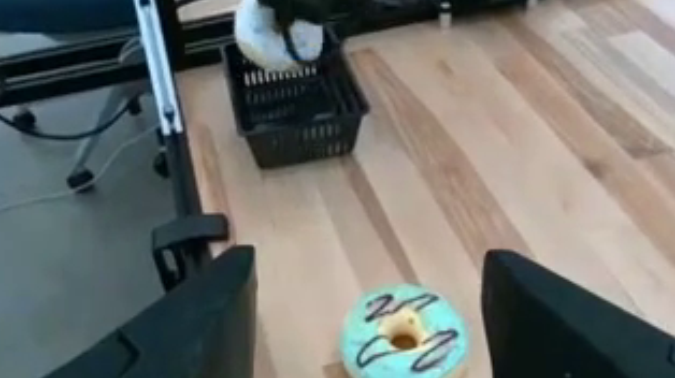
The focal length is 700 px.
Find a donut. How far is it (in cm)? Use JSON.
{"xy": [403, 344], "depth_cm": 45.6}
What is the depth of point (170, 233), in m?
0.564
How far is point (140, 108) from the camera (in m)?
2.295
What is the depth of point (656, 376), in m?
0.066
